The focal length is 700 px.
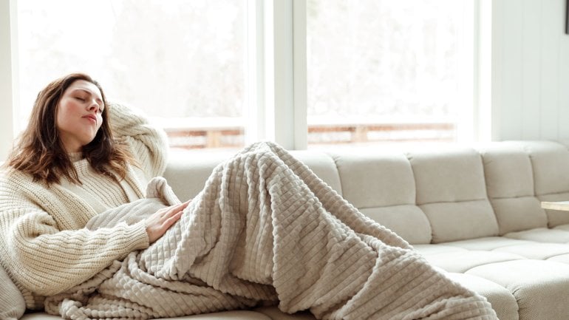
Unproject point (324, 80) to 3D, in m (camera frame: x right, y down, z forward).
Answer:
(0.21, -0.41, 3.64)

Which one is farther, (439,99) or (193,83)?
(439,99)

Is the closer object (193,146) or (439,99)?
(193,146)

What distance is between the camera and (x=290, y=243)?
1.89m

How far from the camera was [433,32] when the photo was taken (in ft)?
13.2

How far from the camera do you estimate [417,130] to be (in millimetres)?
4004

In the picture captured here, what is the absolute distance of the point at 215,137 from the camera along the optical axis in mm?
3418

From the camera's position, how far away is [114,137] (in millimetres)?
2650

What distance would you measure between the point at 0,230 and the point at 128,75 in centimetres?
129

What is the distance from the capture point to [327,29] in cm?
363

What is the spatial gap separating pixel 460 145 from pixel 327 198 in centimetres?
170

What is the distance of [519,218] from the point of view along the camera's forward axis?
3467 millimetres

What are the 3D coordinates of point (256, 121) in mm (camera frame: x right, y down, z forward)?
(-138, -192, 3473)

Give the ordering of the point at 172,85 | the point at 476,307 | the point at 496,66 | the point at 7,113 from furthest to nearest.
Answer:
the point at 496,66, the point at 172,85, the point at 7,113, the point at 476,307

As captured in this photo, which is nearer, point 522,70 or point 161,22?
point 161,22

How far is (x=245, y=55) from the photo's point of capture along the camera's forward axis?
11.4 feet

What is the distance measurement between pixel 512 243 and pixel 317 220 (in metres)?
1.56

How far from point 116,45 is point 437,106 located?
1928 mm

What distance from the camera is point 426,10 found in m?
3.99

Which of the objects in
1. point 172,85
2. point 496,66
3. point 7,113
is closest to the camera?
point 7,113

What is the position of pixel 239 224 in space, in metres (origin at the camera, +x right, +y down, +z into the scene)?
(-0.13, 0.19, 2.00)

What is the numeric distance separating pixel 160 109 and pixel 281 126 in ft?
1.94

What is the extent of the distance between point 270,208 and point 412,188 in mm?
1437
